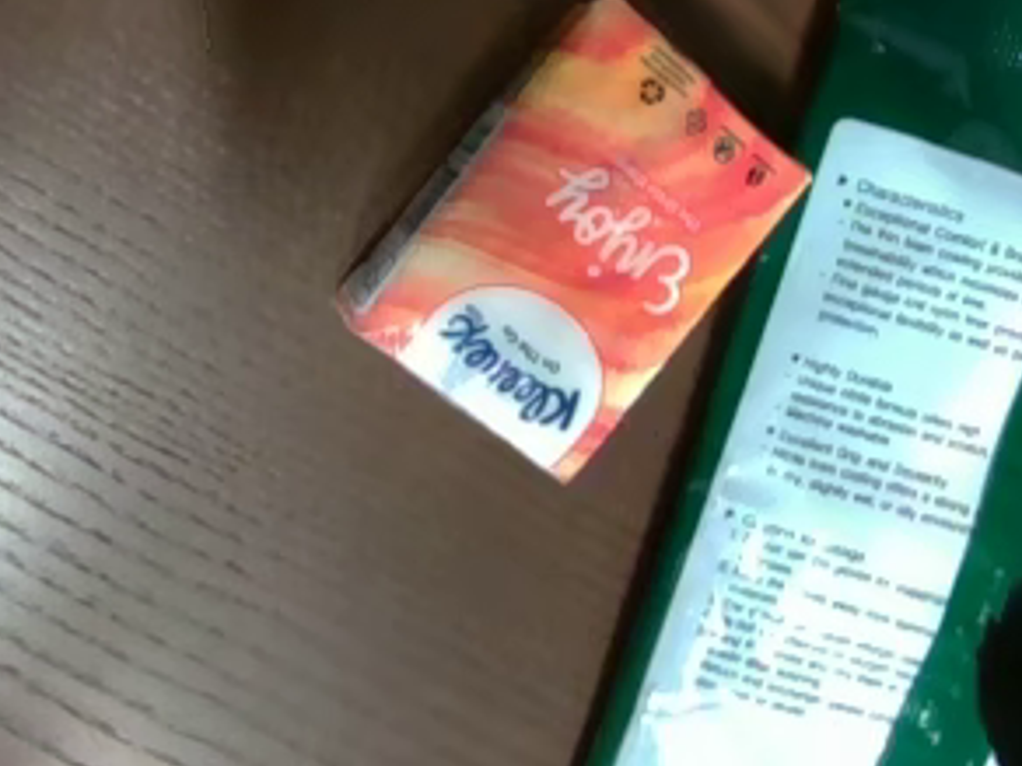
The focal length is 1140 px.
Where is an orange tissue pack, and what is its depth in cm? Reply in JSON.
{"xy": [575, 236], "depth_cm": 20.2}
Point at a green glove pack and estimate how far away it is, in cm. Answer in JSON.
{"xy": [1009, 477], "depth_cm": 22.1}
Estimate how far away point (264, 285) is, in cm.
22.2
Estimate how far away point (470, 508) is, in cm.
23.7
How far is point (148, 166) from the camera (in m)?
0.214
